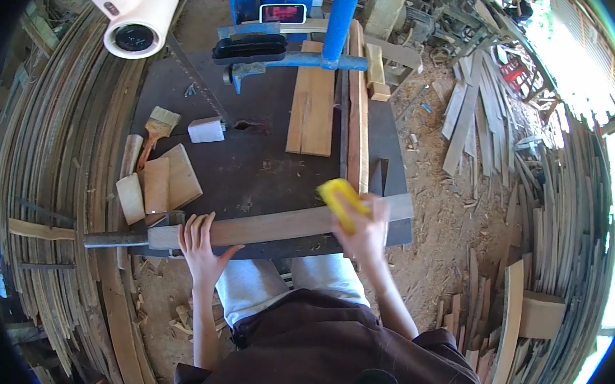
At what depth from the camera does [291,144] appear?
0.51 m

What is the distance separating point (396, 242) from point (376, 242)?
0.16 meters

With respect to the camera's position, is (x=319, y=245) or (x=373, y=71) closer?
(x=319, y=245)

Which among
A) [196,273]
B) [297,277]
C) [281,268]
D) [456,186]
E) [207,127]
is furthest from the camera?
[456,186]

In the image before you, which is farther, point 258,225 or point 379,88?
point 379,88

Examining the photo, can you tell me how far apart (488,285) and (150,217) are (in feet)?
6.78

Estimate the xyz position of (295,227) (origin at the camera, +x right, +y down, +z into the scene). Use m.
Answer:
(-0.023, 0.070, 0.432)

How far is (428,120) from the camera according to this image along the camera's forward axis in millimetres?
1522

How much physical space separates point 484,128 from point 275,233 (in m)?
2.15

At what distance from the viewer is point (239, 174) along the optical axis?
0.50 m

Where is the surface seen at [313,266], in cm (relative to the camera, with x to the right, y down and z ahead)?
(1.3, 17.6, 49.7)

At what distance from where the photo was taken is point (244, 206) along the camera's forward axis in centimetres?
49.0

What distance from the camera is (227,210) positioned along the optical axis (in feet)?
1.59

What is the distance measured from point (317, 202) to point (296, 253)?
127 mm

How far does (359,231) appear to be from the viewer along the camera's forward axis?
0.37m

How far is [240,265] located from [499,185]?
85.41 inches

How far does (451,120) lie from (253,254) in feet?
5.93

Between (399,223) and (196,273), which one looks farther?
(399,223)

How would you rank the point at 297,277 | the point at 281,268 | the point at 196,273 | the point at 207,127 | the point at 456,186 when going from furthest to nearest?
the point at 456,186, the point at 281,268, the point at 297,277, the point at 207,127, the point at 196,273

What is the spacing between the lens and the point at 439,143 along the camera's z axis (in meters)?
1.49

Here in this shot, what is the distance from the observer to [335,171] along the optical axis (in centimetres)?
52.3

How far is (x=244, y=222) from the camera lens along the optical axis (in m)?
0.42

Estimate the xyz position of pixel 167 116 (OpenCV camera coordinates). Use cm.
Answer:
(-38.1, -20.2, 48.2)
